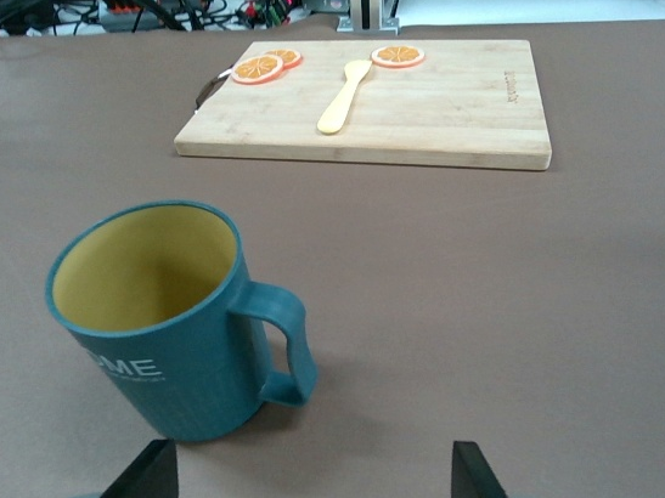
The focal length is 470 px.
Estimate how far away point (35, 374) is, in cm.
28.3
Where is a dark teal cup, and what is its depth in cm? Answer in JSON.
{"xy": [152, 290], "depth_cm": 25.7}
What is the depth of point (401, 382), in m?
0.263
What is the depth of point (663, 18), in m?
0.583
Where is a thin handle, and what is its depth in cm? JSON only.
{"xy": [274, 304], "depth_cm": 20.0}
